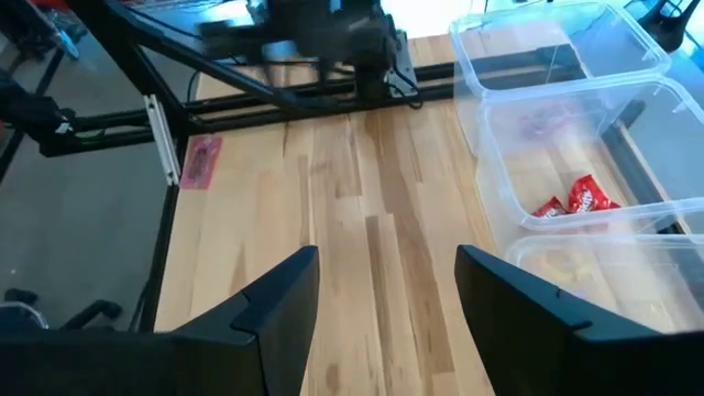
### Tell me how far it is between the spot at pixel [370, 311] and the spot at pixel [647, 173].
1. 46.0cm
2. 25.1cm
1

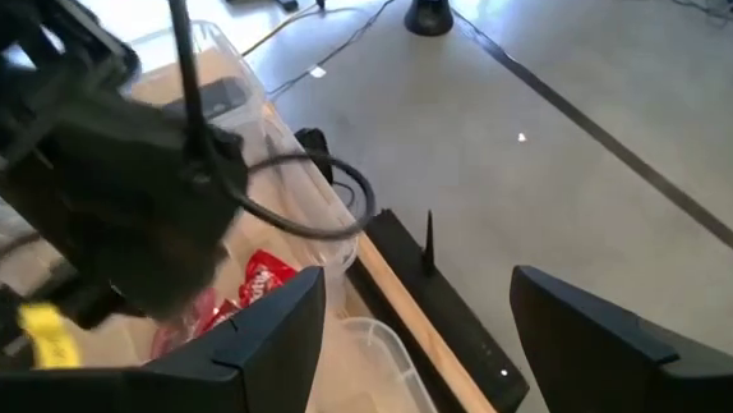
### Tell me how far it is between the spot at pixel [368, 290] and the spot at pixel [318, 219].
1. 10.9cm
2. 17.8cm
1

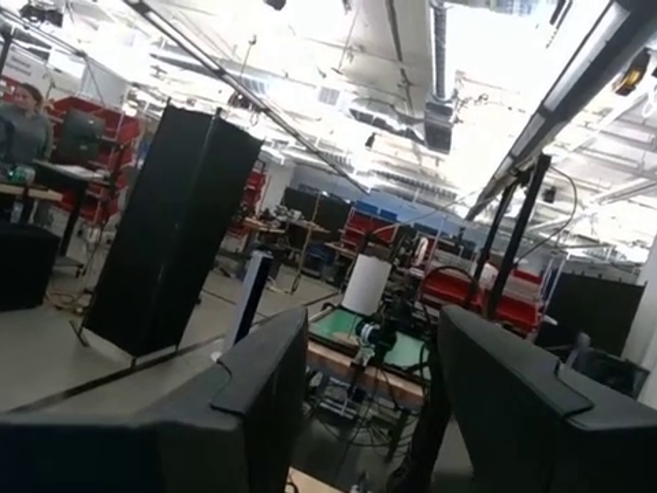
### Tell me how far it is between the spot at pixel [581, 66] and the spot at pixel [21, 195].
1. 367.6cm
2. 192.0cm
1

